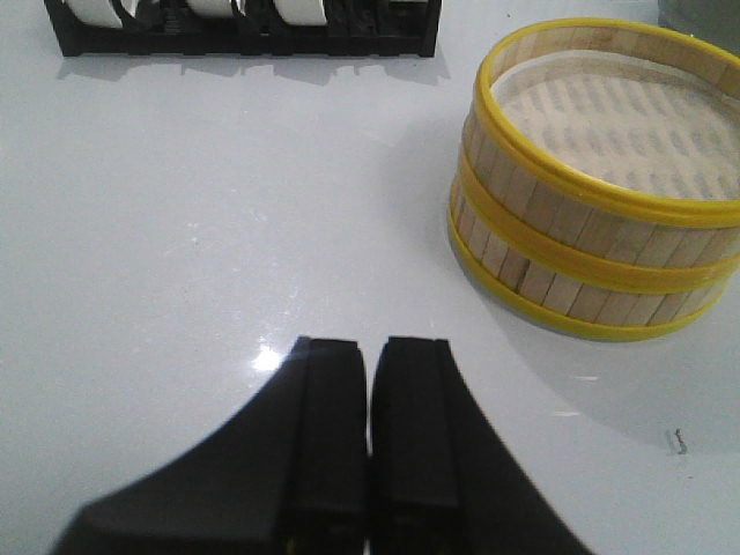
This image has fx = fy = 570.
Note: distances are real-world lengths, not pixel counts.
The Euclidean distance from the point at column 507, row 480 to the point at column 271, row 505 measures 0.031 meters.
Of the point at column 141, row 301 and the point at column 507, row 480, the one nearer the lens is the point at column 507, row 480.
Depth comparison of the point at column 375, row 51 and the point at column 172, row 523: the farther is the point at column 375, row 51.
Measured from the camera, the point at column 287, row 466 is 0.074 meters away.
